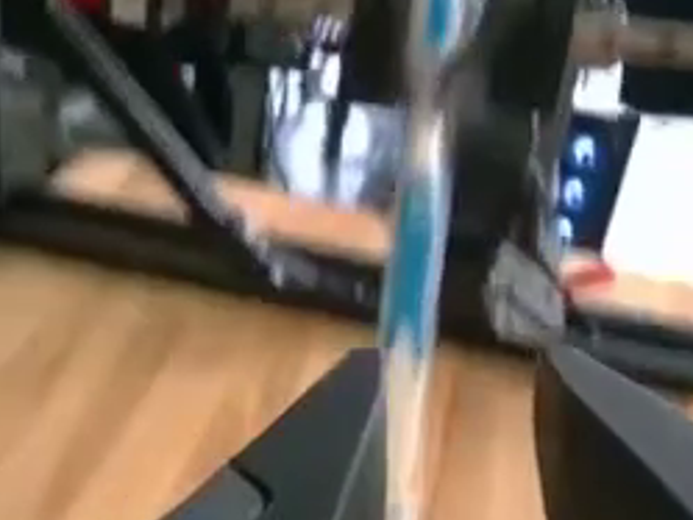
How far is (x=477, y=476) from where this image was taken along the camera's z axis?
1.746 ft

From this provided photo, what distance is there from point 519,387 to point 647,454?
547mm

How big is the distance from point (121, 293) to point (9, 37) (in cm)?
18.9

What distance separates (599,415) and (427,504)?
17.52 inches

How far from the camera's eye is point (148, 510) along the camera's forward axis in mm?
483

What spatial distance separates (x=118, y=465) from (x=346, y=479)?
1.521 feet

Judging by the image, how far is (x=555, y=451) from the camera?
3.74 inches

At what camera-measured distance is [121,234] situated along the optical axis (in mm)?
689

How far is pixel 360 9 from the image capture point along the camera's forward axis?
0.32 m

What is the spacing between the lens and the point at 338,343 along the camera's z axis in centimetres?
63.0

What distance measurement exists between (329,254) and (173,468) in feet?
0.77

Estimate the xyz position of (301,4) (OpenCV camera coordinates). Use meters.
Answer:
(-0.016, -0.095, 0.334)

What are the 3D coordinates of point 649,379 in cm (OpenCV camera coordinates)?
(21.3, 8.4, 62.6)

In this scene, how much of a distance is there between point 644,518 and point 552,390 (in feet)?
0.08

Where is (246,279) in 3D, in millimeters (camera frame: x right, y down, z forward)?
(-71, 14, 659)

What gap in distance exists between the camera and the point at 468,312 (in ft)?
2.10

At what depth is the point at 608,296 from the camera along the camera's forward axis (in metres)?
0.70

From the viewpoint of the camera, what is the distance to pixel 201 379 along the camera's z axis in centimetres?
58.0
